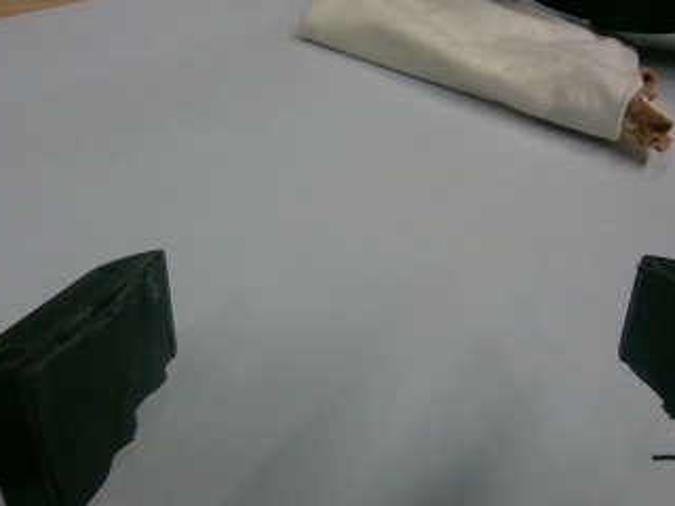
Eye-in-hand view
Q: farther from camera: pixel (669, 342) than pixel (332, 344)? (yes/no)
A: No
Q: Pixel (262, 152) or pixel (657, 351), farther from camera?
A: Pixel (262, 152)
Q: Answer this for the image: pixel (226, 79) closer to the camera than pixel (262, 420)? (yes/no)
A: No
Q: Estimate the distance between the camera and pixel (412, 228). (Unit: m)
A: Around 0.186 m
